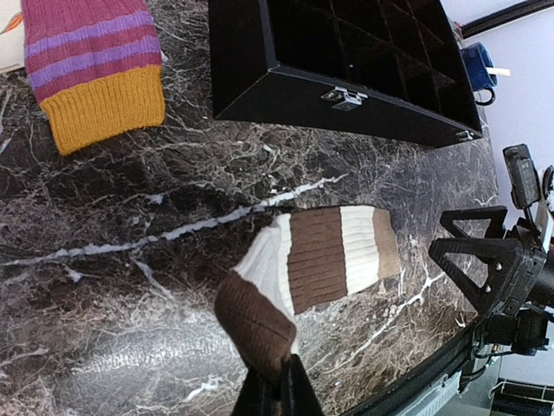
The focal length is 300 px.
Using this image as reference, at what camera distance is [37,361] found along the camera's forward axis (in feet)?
0.416

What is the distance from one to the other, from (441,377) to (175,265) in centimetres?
43.8

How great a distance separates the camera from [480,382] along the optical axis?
474mm

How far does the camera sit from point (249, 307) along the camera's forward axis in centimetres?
8.9

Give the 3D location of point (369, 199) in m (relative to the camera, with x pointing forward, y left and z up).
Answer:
(0.287, -0.100, 0.009)

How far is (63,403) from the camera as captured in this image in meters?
0.130

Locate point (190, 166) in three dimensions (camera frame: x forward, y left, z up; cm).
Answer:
(19.4, 5.4, 2.8)

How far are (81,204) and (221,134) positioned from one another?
0.352 feet

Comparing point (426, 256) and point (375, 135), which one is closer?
point (375, 135)

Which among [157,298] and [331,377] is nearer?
[157,298]

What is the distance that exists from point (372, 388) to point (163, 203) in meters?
0.287

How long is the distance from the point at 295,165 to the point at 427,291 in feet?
0.829

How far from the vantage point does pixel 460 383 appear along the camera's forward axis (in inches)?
15.93

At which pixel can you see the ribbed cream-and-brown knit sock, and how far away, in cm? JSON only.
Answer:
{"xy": [333, 255], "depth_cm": 24.8}

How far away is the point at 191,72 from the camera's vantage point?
199 millimetres

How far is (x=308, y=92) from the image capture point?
17.5cm

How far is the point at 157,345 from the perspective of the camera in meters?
0.170

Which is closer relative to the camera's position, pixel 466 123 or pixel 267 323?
pixel 267 323
